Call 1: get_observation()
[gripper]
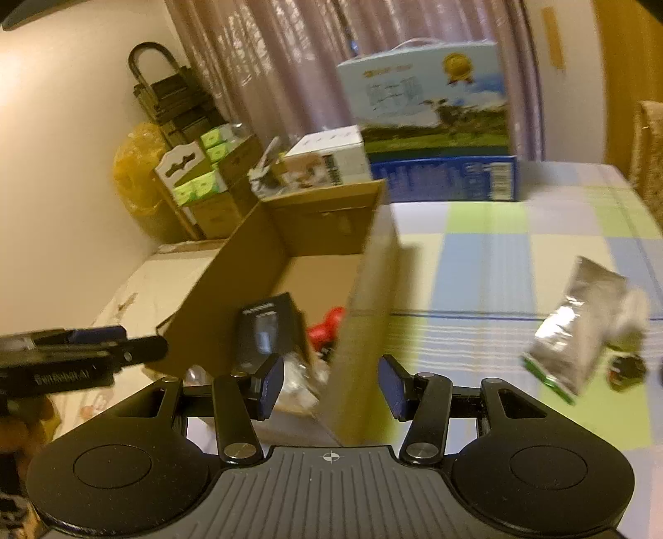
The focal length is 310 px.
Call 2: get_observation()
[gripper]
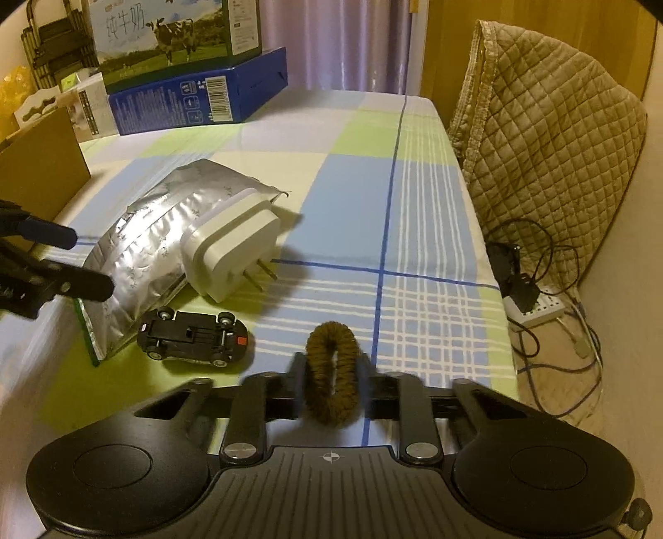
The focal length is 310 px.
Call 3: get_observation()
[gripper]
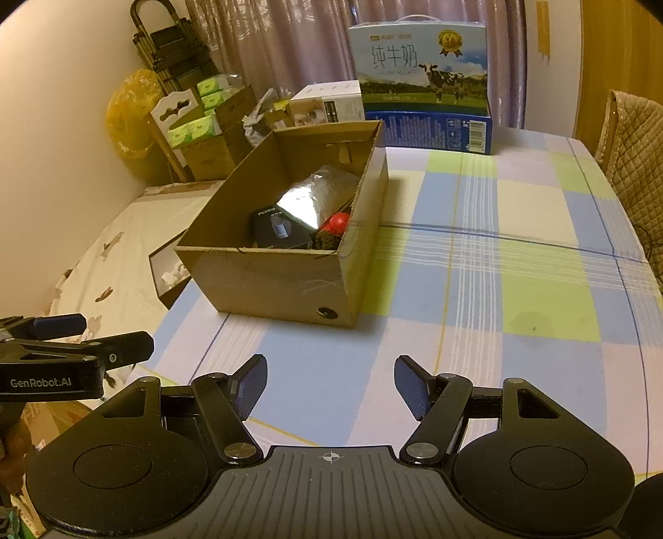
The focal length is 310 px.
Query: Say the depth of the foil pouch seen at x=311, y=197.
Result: 461 millimetres.
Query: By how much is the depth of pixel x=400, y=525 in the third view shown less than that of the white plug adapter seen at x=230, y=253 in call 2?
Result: 127 millimetres.
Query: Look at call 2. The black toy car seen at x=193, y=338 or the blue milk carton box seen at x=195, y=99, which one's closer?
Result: The black toy car.
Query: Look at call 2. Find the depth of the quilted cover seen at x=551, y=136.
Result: 408 millimetres.
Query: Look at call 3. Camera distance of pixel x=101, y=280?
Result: 1067 millimetres.
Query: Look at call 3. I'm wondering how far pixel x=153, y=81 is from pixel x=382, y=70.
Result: 1379 millimetres.
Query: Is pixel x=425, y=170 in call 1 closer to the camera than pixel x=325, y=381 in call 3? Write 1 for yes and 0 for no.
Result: 0
